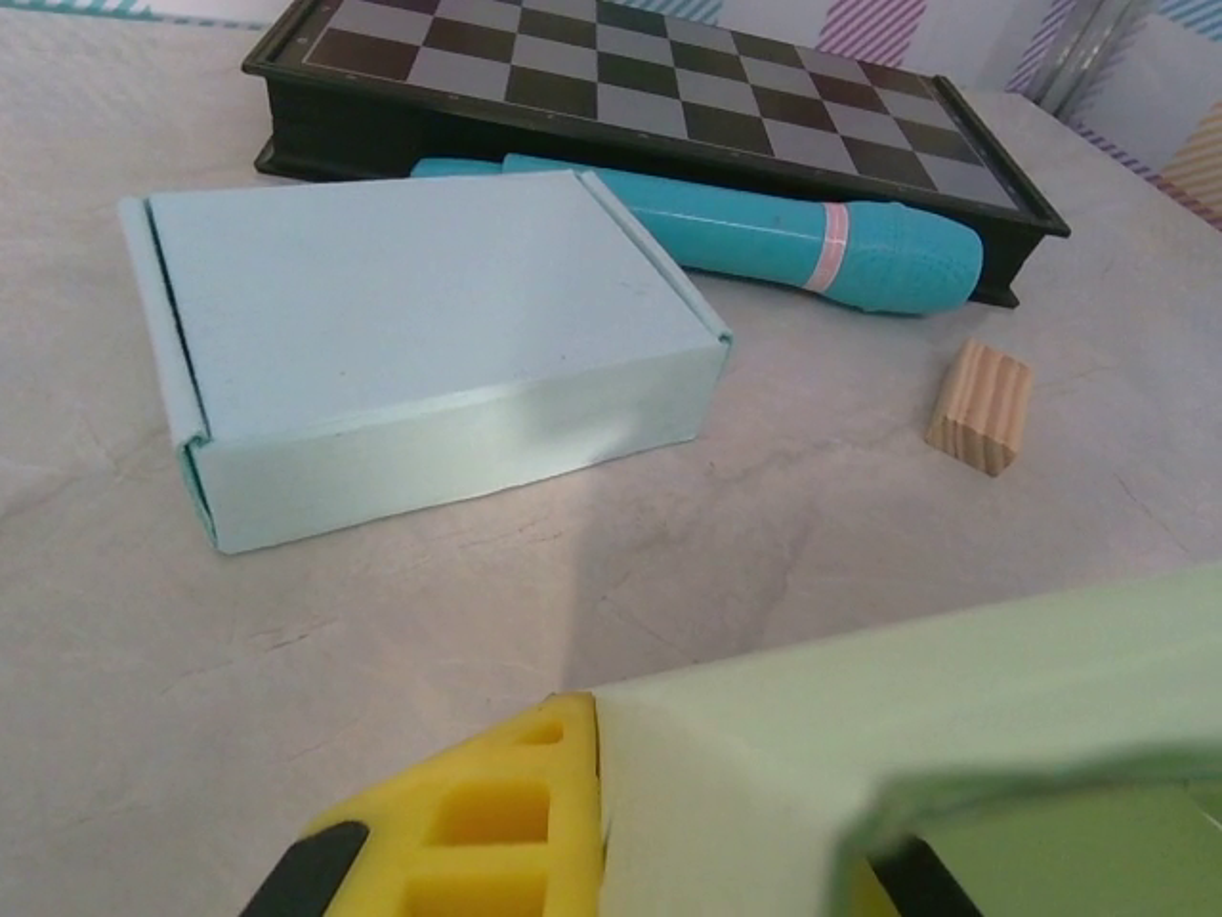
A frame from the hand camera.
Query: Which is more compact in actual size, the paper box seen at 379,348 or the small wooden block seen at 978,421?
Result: The small wooden block.
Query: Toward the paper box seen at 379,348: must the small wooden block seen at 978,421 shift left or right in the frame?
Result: Left.
